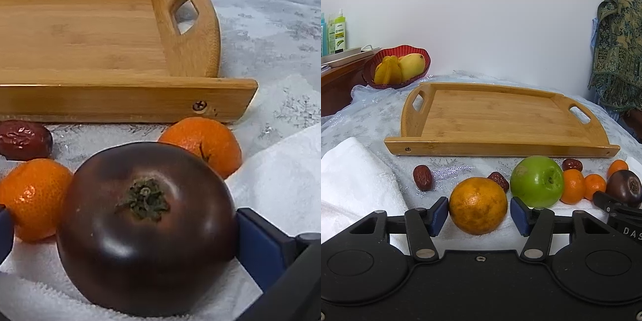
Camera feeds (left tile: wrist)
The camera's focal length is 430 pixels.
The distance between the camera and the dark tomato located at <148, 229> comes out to 129 mm.
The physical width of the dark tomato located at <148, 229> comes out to 60 mm.
